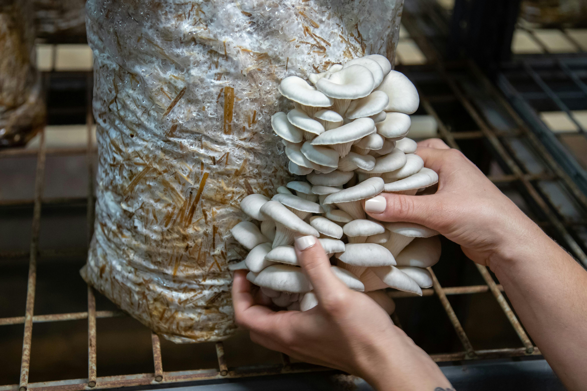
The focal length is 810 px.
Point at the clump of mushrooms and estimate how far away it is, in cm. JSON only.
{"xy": [338, 184], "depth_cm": 66.3}
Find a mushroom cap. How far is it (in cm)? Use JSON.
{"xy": [346, 132], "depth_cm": 61.3}
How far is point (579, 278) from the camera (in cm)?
69.8
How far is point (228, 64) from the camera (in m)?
0.665
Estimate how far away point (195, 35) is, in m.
0.653
